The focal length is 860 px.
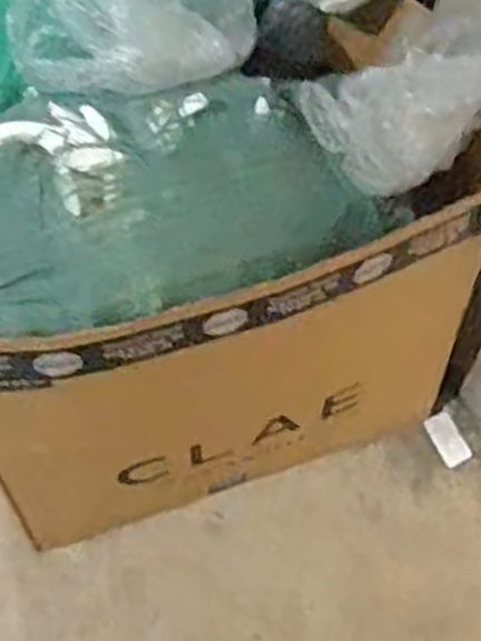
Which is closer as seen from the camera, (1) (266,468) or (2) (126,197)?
(2) (126,197)

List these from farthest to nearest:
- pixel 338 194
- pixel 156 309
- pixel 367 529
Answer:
pixel 367 529 → pixel 338 194 → pixel 156 309

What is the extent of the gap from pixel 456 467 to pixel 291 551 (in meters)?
0.35

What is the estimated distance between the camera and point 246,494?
5.135 feet

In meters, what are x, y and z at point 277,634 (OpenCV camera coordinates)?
(0.064, 0.534, 1.510)

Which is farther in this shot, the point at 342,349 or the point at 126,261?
the point at 342,349

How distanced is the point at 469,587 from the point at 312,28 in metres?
0.98

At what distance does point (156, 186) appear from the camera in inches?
40.53

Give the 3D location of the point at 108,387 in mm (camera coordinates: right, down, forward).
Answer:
(-242, 121, 1600)

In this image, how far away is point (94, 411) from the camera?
159.2 centimetres

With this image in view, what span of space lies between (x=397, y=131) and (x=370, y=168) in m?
0.06

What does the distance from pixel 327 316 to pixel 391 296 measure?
0.421 feet

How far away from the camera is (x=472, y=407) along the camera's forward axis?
158.1 centimetres

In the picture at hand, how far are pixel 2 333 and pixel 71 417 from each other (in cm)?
61.7

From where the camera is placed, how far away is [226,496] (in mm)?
1561

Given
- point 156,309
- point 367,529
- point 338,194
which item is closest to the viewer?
point 156,309

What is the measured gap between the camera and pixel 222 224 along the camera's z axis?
104.6 cm

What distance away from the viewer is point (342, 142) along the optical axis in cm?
113.2

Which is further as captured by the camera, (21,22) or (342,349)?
(342,349)

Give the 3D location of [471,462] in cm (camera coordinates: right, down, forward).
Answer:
(44.0, 26.9, 164.3)

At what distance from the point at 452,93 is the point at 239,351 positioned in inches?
27.34

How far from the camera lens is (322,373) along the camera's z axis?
1620 millimetres

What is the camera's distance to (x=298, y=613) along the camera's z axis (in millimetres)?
1519
